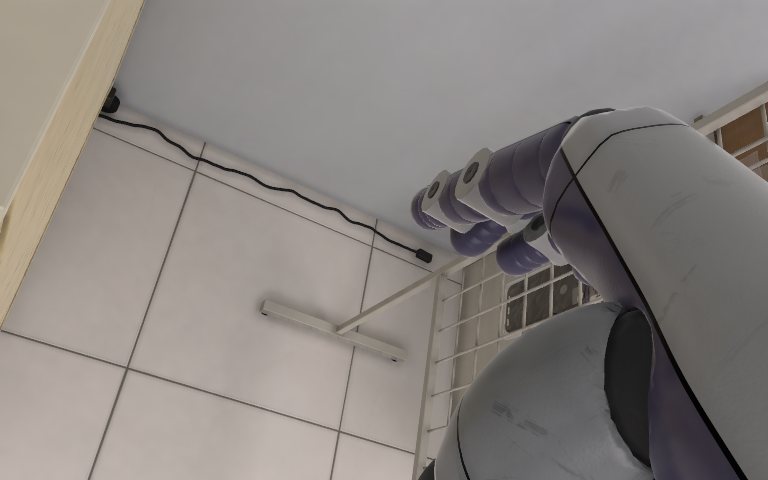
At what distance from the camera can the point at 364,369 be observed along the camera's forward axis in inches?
57.72

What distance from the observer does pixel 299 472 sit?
131.1 centimetres

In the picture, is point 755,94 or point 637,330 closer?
point 637,330

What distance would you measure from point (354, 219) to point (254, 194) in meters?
0.24

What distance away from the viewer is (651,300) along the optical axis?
9.4 centimetres

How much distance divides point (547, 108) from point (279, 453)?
803 mm

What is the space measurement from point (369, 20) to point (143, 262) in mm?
613

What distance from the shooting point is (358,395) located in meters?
1.44

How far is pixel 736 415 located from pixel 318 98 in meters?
1.26

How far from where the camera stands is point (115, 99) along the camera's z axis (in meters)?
1.34

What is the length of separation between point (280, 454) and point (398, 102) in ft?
2.27

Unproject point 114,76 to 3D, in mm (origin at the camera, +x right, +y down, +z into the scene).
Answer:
(-494, -300, 1270)

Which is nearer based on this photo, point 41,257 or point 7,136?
point 7,136

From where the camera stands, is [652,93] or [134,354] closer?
[652,93]

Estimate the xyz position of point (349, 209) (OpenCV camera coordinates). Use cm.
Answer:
(-8.0, -7.0, 160.1)

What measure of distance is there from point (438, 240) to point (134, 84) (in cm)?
76.3

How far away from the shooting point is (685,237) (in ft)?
0.31

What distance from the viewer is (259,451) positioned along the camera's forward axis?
1.29 metres

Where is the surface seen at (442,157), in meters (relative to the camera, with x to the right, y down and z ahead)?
(0.117, -0.166, 1.391)

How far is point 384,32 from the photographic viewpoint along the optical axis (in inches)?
44.36

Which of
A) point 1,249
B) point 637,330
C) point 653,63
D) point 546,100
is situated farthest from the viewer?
point 546,100

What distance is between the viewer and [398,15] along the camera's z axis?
42.98 inches

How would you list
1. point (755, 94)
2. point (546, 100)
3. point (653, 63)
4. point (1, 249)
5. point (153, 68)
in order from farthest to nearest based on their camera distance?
point (153, 68), point (546, 100), point (653, 63), point (755, 94), point (1, 249)
